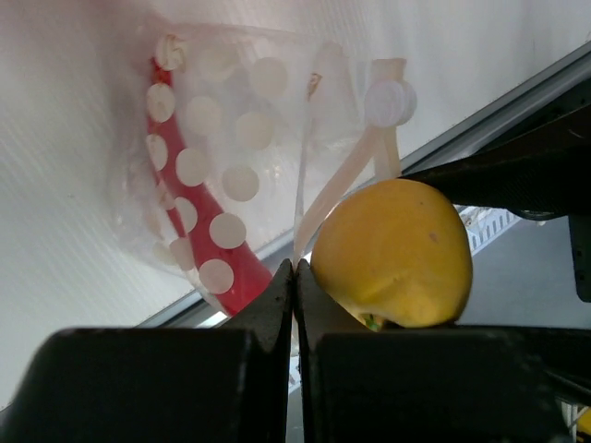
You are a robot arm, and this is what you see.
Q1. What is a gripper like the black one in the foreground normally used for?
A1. It is normally used for grasping and moving objects.

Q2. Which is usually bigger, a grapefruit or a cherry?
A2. A grapefruit is usually much bigger than a cherry.

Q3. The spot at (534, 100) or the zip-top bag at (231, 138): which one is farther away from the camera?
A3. the spot at (534, 100)

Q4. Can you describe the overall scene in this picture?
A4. A close-up view shows black gripper fingers near a rounded yellow-orange object and a translucent plastic pouch. The pouch rests over a pale surface, with a grey metallic edge running diagonally beneath it.

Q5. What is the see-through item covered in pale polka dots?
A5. It is a clear plastic bag or pouch.

